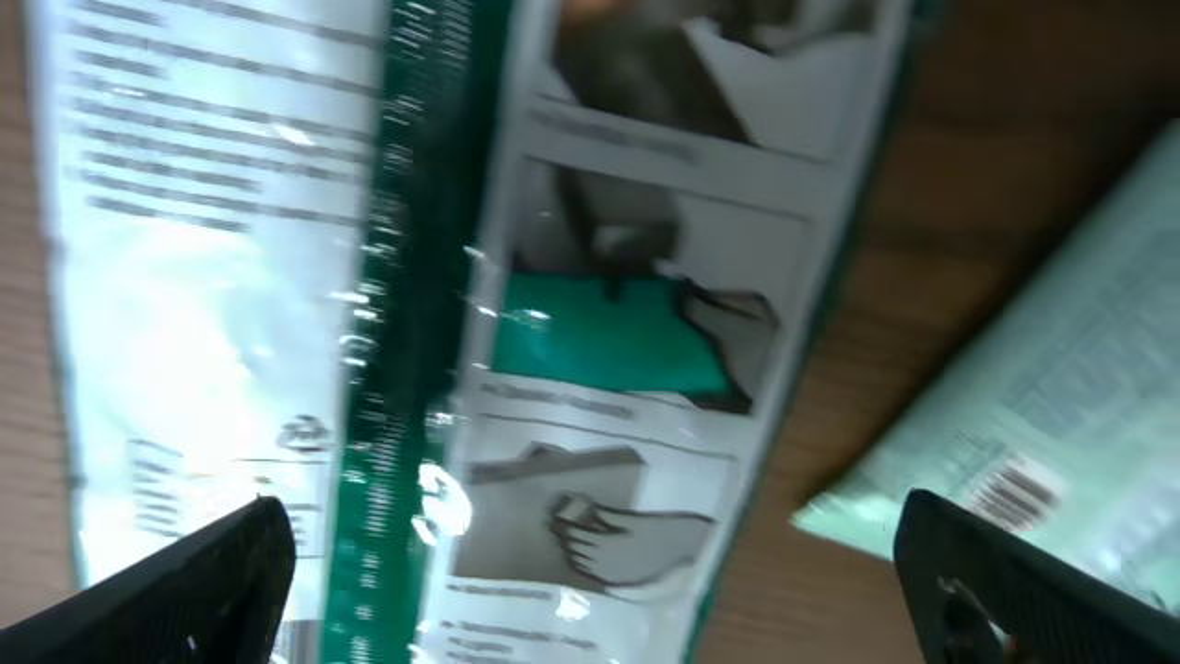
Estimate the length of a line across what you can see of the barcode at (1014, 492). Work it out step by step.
Real size ≈ 1.5 cm
Edge pixels: (990, 475), (1048, 518)
Size in the image = √((1048 - 990)² + (518 - 475)²) = 72 px
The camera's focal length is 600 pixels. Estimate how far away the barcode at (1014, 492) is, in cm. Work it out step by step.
Depth = focal length × real size / size in the image = 600 × 1.5 / 72 = 12.5 cm
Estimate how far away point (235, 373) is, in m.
0.12
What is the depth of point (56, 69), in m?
0.10
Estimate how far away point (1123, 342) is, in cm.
11.2
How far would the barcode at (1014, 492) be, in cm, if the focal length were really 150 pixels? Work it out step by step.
Depth = focal length × real size / size in the image = 150 × 1.5 / 72 = 3.1 cm
